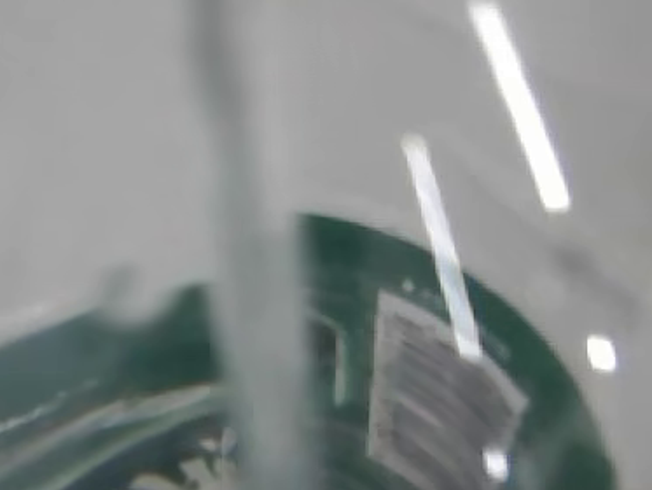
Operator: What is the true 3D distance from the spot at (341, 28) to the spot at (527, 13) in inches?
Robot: ~3.1 in
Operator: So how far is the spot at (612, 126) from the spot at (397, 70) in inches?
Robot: ~3.5 in
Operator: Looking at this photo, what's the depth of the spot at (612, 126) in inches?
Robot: ~13.8 in
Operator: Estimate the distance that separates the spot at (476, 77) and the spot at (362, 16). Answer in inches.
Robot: ~2.0 in
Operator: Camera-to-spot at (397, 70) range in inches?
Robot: ~13.4 in
